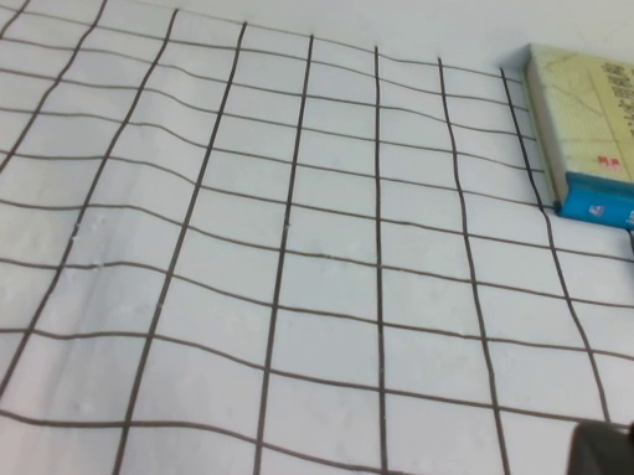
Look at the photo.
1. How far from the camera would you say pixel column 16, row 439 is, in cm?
25.7 cm
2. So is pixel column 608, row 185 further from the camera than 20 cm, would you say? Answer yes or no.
Yes
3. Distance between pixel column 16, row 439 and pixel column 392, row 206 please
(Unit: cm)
22.3 cm
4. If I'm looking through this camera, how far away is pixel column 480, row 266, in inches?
14.9 in
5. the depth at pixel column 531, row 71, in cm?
53.2 cm
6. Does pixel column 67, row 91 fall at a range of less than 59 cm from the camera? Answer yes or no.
Yes
